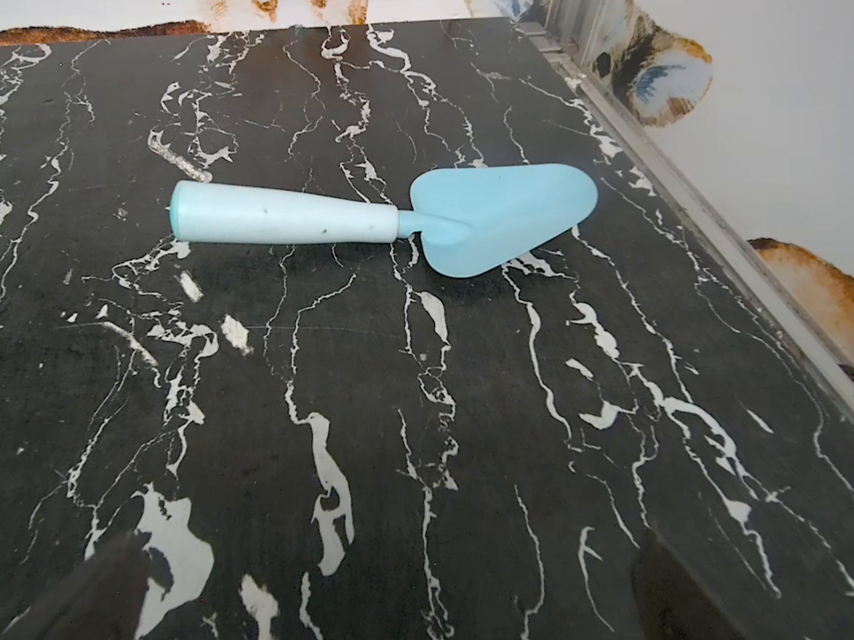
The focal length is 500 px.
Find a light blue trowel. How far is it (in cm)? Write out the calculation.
Pixel: (380, 220)
Opposite edges: (176, 235), (585, 216)
Size in the image = √((585 - 176)² + (235 - 216)²) = 409 px
Actual size ≈ 18.9 cm
Depth = focal length × actual size / size in the image = 500 × 18.9 / 409 = 23.1 cm
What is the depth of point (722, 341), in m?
0.22
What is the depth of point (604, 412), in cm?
19.6
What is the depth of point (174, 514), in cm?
16.6
